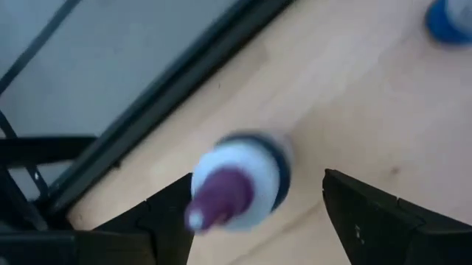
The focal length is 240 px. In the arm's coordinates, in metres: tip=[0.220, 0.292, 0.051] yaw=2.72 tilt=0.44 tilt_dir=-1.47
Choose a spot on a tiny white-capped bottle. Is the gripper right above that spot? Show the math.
Tiny white-capped bottle: at (241, 171)
Where the gripper would land: (260, 176)
Gap right in the picture ≈ 0.000 m
Gap up in the picture ≈ 0.008 m
Picture right, in the arm's axes = (cos(yaw), sin(yaw)) = (cos(2.72), sin(2.72)) = (-0.912, 0.409)
Picture up, in the arm's axes = (-sin(yaw), cos(yaw)) = (-0.409, -0.912)
Move = gap right × picture right + gap up × picture up = 0.000 × (-0.912, 0.409) + 0.008 × (-0.409, -0.912) = (-0.003, -0.007) m
Target = tip + move = (0.220, 0.292) + (-0.003, -0.007) = (0.217, 0.285) m
Distance to move = √((-0.003)² + (-0.007)²) = 0.008 m
Lined up (within 0.02 m)? 0.008 < 0.02, so yes
